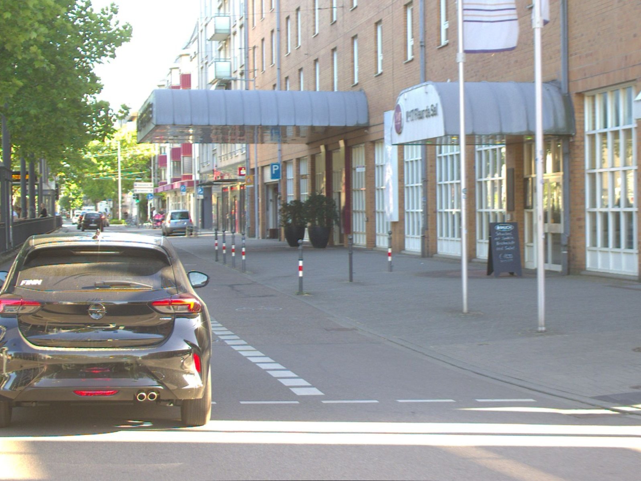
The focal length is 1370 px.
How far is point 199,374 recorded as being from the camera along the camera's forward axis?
371 inches

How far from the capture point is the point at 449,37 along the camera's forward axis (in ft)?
128

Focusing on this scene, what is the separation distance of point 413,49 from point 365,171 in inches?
361

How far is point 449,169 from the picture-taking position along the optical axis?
39862 mm

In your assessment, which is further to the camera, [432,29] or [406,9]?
[406,9]

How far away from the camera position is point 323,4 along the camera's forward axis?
58807mm

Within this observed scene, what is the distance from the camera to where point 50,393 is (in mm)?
9232

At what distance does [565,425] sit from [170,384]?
10.7 feet

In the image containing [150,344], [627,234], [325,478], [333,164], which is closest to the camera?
[325,478]

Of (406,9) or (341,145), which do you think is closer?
(406,9)

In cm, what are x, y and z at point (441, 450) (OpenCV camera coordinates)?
(82, 142, 934)

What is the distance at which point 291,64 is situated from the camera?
2635 inches

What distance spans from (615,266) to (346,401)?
1700 centimetres

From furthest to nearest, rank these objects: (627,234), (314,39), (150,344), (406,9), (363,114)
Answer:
(314,39) → (363,114) → (406,9) → (627,234) → (150,344)

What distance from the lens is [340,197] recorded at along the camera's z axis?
51.8m

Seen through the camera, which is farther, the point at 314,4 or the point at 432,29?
the point at 314,4

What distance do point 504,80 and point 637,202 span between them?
26.6ft

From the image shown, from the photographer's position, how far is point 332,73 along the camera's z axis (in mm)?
58086

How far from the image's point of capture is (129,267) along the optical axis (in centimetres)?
966

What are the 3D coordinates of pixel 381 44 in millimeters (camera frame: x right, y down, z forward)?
(2113, -6736, 47546)

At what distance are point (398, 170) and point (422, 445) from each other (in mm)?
37312

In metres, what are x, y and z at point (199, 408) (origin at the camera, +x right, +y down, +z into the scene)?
(-0.85, 1.17, 9.63)

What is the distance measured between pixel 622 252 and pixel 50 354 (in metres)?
19.7
